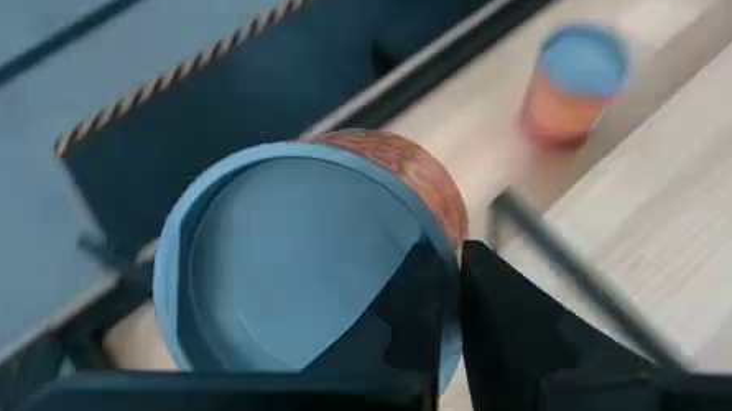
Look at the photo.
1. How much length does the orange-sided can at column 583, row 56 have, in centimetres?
close to 9.6 cm
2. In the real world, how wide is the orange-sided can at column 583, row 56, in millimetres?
The orange-sided can at column 583, row 56: about 56 mm.
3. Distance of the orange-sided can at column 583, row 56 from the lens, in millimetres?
Approximately 385 mm.
